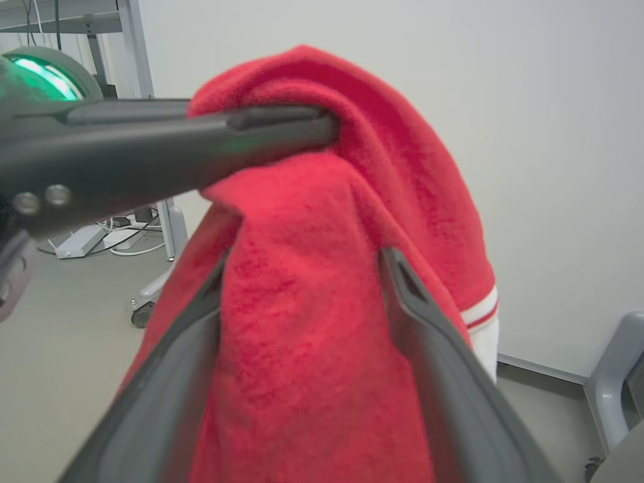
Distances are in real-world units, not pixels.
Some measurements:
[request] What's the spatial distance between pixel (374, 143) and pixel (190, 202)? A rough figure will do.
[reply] around 30 inches
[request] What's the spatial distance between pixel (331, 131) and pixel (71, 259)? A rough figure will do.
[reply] around 49 inches
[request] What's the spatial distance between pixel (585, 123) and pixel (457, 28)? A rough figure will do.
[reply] around 8 inches
